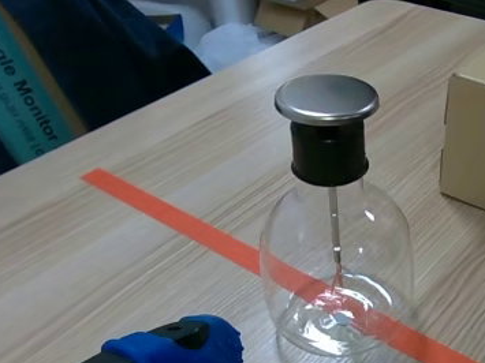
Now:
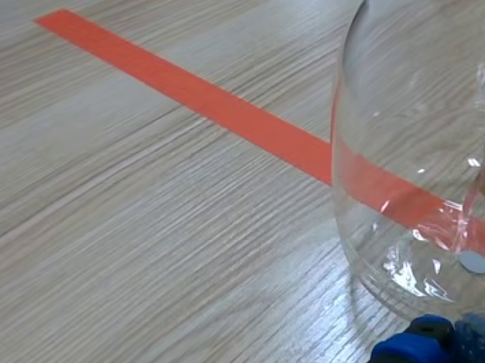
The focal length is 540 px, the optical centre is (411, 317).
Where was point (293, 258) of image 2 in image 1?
[246, 321]
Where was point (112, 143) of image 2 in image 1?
[141, 259]
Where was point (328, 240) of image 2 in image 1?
[265, 310]
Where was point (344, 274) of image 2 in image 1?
[274, 328]
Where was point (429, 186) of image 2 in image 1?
[322, 277]
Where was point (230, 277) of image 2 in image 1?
hidden
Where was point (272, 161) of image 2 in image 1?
[234, 267]
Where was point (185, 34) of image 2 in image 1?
[178, 184]
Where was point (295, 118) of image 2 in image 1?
[247, 239]
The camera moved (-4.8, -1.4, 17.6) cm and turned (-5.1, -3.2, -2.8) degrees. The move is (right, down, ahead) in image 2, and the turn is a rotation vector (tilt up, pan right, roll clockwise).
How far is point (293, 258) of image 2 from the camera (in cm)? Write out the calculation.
Same point in image 1: (246, 321)
Lens distortion: small
With the camera's turn undone = (246, 321) rotated by (5.1, 3.2, 2.8) degrees = (279, 266)
Shift in x = 279 - 293 = -14 px
Pixels from centre = 279 - 411 = -132 px
Depth = (focal length * move right - pixels from centre * move ahead) / shift = (540 * (-4.8) - (-132) * 17.6) / (-14) = (-2592 - (-2323.2)) / (-14) = -268.8 / (-14) = 19.2 cm
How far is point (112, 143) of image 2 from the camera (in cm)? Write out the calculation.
Same point in image 1: (141, 259)
Lens distortion: small
With the camera's turn undone = (141, 259) rotated by (5.1, 3.2, 2.8) degrees = (178, 200)
Shift in x = 178 - 112 = 66 px
Pixels from centre = 178 - 411 = -233 px
Depth = (focal length * move right - pixels from centre * move ahead) / shift = (540 * (-4.8) - (-233) * 17.6) / 66 = (-2592 - (-4100.8)) / 66 = 1508.8 / 66 = 22.9 cm
